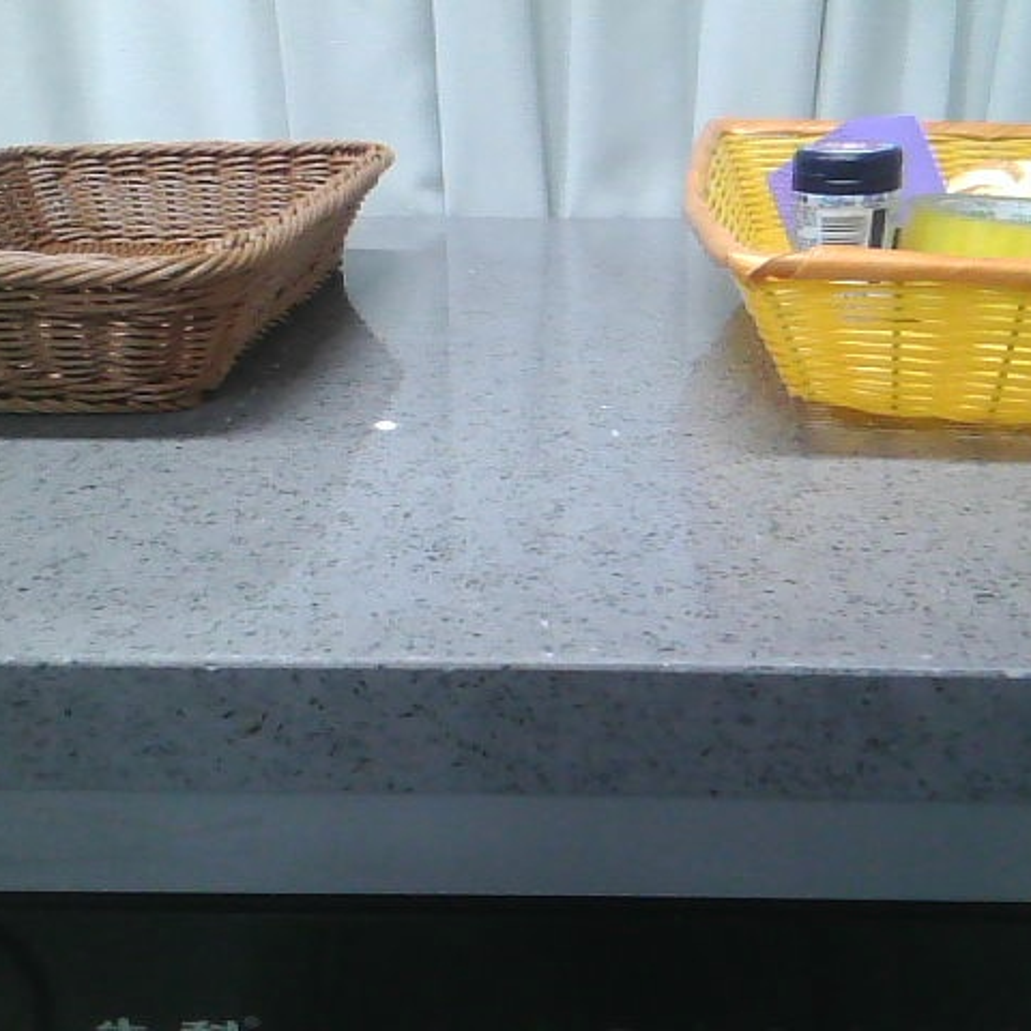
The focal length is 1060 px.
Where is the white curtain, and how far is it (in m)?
(471, 110), 0.800 m
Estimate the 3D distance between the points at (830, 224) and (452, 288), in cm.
44.4
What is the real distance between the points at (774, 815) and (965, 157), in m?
0.525
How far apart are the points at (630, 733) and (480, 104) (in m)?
0.656
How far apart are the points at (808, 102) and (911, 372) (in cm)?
51.8
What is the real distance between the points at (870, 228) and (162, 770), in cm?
37.1
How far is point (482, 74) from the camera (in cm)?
78.7
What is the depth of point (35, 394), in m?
0.398
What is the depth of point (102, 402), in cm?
40.0
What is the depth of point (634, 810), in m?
0.292
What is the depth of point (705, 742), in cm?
25.8
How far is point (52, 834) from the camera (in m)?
0.297
